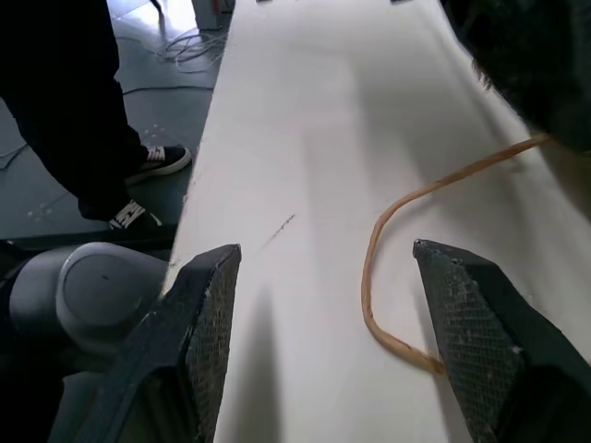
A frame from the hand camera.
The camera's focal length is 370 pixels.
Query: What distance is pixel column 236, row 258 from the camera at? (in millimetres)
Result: Around 101 millimetres.
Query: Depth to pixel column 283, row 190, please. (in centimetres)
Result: It's about 17.1 centimetres away.
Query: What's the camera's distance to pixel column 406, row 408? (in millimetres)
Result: I'd say 108 millimetres.
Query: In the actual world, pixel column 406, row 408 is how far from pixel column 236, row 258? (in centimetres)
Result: Roughly 6.8 centimetres.
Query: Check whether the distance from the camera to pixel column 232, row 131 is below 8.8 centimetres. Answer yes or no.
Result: No.
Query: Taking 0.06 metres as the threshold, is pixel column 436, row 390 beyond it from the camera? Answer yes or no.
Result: Yes.
